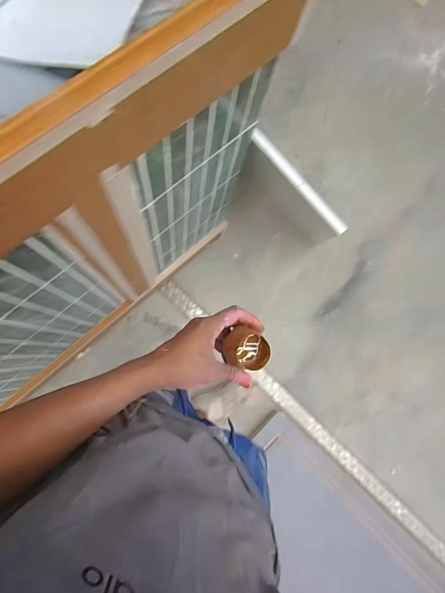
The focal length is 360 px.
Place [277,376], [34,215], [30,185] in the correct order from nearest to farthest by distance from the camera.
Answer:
[30,185] < [34,215] < [277,376]

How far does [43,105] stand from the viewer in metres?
0.33

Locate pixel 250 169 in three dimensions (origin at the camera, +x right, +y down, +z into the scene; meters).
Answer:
(0.102, -0.458, 1.286)

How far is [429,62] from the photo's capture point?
166.1 cm

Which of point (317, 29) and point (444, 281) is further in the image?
point (317, 29)

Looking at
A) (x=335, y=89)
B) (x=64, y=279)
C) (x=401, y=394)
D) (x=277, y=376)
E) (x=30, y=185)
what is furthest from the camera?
(x=335, y=89)

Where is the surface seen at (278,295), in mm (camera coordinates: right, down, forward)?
(219, -6, 1405)

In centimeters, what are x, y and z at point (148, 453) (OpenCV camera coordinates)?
(-7.9, 16.8, 38.2)

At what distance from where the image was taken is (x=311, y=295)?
143.4 cm

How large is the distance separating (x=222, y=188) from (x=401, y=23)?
1445 millimetres

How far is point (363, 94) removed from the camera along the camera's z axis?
1.67 metres

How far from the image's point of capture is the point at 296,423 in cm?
136.9

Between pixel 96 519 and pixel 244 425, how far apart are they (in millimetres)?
1166

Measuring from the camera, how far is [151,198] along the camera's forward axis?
66.8 centimetres

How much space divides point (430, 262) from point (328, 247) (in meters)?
0.45

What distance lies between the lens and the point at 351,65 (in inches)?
67.01

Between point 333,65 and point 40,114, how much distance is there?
1.81 m

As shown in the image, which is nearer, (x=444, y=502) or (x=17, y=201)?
(x=17, y=201)

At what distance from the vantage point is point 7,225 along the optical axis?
1.340ft

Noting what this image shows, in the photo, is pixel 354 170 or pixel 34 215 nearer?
pixel 34 215

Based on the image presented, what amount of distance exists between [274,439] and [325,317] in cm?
51.6

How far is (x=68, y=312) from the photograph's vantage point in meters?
0.87

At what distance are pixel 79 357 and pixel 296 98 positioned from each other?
4.947 feet
